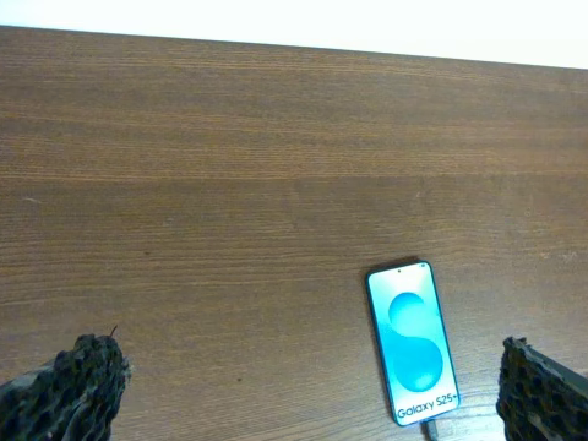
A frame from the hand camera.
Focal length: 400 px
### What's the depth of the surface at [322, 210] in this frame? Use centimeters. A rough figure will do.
42 cm.

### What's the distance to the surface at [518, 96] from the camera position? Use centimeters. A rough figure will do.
Looks like 49 cm.

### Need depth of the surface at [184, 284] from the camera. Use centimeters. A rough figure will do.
About 38 cm from the camera.

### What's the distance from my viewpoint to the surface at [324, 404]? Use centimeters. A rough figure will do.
Somewhere near 39 cm.

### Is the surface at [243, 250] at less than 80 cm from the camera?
yes

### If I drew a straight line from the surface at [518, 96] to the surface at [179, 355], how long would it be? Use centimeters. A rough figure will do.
50 cm

